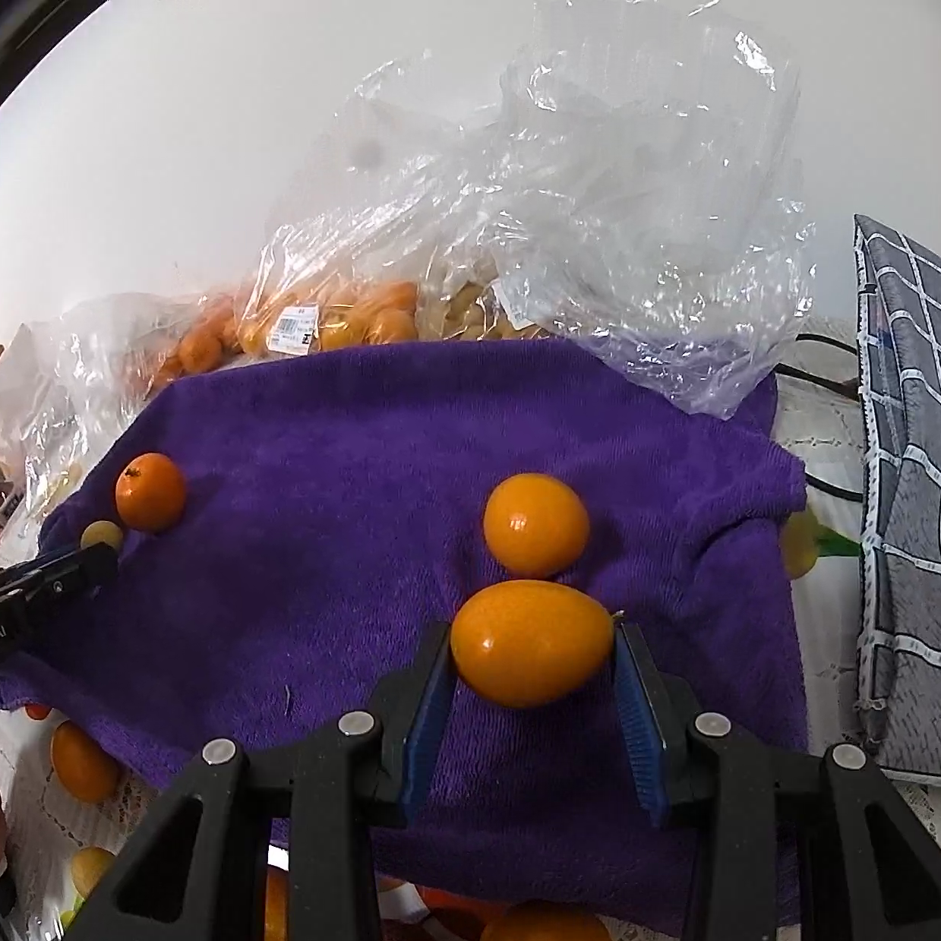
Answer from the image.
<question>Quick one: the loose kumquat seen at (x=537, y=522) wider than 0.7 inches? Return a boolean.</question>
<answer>True</answer>
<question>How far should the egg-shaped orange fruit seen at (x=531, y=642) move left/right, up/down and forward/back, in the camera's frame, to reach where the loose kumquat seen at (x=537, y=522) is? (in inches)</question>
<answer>Right by 0.1 inches / up by 1.0 inches / forward by 1.7 inches.</answer>
